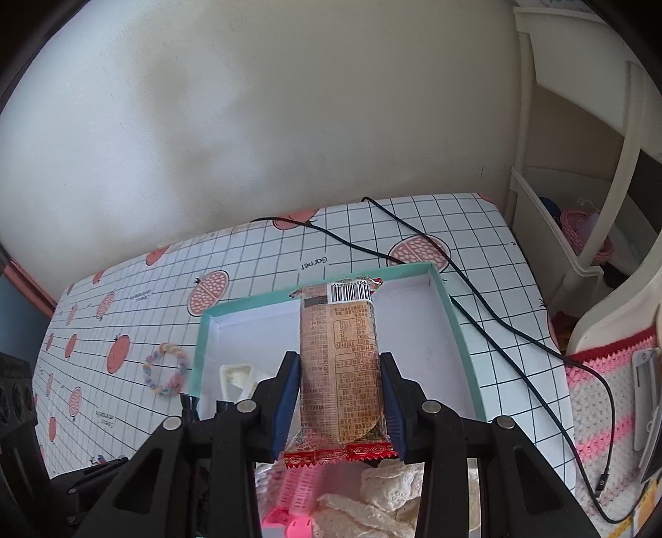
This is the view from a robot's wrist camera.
### How far back from the lens is the box located at (451,314), in centimeters? Number only.
19

### What's the additional depth of the surface at (459,346) compared with the surface at (247,468), in centimeters? Number only.
12

### Ranking the surface at (144,414) and the biscuit pack located at (340,364) by distance from the camera, which comes out farther?
surface at (144,414)

### Tell me how far into the scene the surface at (510,431) sits, measured from the camera. Give it in centimeters. Number only.
6

### farther from camera: the surface at (121,313) or the surface at (326,386)?
surface at (121,313)

### Can you measure the biscuit pack located at (340,364) to the surface at (459,346), in centimeters? Number only.
11

### What distance separates the surface at (332,265) from the camera, in centimeters? Number only.
28

